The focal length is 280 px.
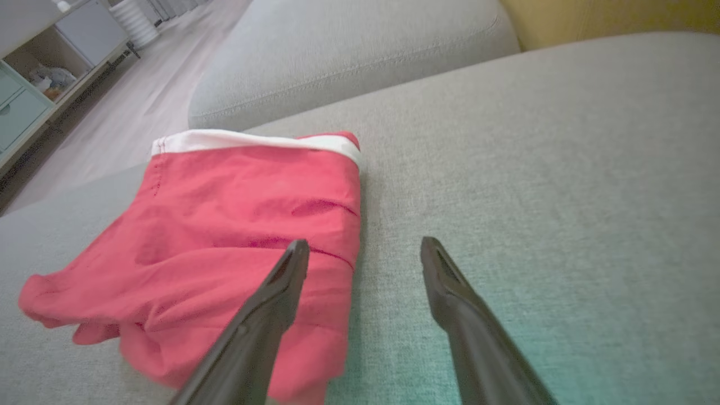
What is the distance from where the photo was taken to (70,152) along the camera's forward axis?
5.088 feet

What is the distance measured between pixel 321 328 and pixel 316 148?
0.351 feet

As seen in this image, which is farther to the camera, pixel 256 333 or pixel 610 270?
pixel 610 270

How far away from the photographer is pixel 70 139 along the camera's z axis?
1.681m

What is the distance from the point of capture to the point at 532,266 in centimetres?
13.1

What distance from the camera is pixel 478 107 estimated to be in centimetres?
21.0

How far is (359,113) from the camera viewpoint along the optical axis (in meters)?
0.252

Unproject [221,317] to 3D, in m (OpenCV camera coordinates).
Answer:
(-0.055, 0.037, 0.109)

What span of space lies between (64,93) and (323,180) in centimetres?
273.1

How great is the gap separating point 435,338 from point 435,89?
0.213 meters

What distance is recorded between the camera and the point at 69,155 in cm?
152.1

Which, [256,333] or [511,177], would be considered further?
[511,177]

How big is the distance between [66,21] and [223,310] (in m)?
2.934

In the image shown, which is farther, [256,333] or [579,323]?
[579,323]

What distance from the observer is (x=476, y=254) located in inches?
5.57

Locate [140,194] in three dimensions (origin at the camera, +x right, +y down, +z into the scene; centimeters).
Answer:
(-16.3, -2.3, 20.2)

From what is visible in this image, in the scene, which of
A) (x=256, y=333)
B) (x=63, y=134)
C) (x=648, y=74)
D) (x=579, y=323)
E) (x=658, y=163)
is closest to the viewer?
(x=256, y=333)

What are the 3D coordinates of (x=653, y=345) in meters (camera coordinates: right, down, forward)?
(0.116, 0.048, 0.103)

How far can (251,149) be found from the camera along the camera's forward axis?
0.610 feet

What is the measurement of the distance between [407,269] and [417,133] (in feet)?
0.377

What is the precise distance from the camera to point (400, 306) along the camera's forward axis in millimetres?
137

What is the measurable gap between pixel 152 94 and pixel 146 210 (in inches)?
80.34

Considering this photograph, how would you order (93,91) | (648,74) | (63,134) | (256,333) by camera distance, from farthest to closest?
(93,91) > (63,134) > (648,74) > (256,333)
